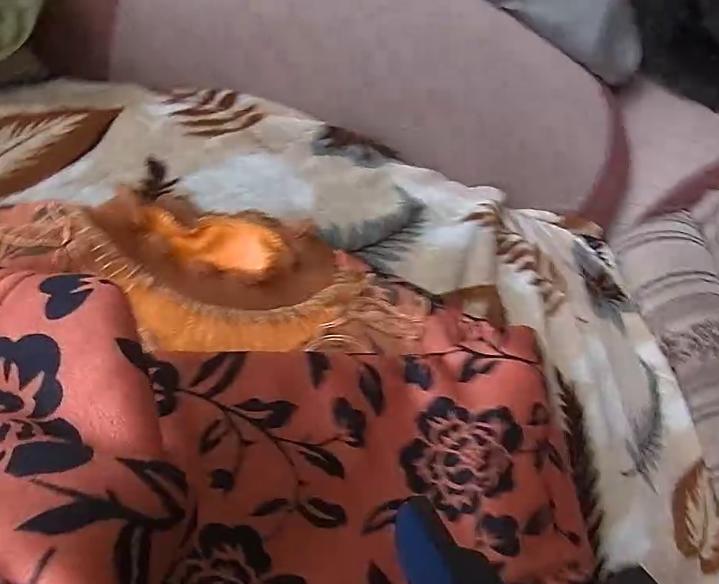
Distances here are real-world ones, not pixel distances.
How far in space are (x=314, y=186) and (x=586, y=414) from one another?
11.68 inches

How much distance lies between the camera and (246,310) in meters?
0.276

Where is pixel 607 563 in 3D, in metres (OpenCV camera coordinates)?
(0.190, 0.178, 0.276)

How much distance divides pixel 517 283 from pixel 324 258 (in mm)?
214

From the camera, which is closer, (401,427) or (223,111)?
(401,427)

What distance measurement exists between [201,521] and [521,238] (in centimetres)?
44.6

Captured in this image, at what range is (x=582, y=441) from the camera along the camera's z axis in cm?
35.5

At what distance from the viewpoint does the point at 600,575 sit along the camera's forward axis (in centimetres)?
27.5

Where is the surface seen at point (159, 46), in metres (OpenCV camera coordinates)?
(-0.182, -0.257, 0.415)

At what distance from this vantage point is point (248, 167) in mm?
383

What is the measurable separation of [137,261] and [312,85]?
1.027 ft

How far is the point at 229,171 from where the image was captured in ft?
1.209

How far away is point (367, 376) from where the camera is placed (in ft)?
0.932

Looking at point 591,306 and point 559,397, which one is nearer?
point 559,397

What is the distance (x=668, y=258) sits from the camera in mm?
622

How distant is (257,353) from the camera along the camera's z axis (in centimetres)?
25.6

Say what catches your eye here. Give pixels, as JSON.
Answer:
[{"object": "orange floral garment", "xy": [136, 468]}]

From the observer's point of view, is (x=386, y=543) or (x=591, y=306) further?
(x=591, y=306)
